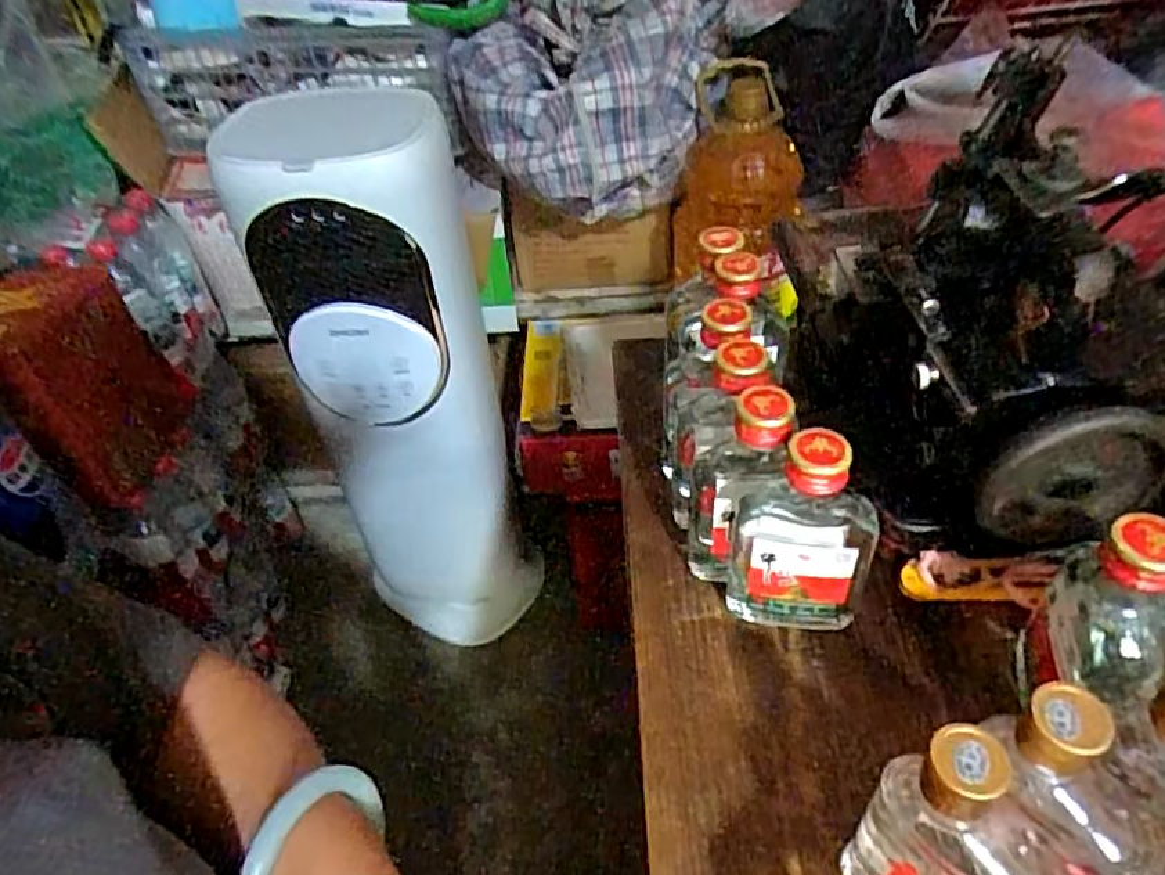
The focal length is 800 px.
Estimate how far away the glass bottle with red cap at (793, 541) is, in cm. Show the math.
Endpoints: (802, 429), (802, 629)
Real span: about 10.1 cm
Span in pixels = 629 - 429 = 200 px
Depth = focal length * real span / span in pixels = 800 * 10.1 / 200 = 40.4 cm
